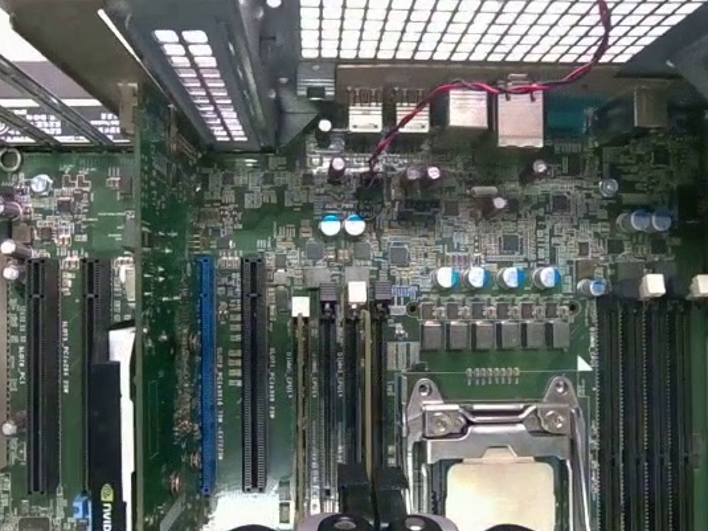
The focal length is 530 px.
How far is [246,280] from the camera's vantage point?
0.203 meters

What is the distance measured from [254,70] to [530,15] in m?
0.079

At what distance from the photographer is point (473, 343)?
21.1 cm

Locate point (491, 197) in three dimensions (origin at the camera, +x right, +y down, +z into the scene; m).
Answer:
(0.055, -0.027, 0.215)

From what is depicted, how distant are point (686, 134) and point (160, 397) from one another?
9.07 inches

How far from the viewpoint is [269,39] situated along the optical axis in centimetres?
15.8

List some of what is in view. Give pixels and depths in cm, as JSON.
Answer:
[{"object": "CPU socket", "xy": [496, 458], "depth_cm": 20.4}]

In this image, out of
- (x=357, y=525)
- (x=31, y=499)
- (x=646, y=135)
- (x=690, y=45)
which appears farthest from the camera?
(x=646, y=135)

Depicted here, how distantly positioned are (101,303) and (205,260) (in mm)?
45

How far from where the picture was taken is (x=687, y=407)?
8.43 inches

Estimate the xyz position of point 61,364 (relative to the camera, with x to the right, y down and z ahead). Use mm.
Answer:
(-115, 39, 199)

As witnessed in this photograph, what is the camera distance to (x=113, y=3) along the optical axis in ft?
0.343

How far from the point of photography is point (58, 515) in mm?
195

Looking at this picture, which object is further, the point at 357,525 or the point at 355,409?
the point at 355,409

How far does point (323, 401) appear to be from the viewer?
205 mm

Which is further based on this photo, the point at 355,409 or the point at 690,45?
the point at 355,409

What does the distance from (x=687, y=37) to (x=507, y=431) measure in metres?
0.147

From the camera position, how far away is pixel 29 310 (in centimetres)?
19.2
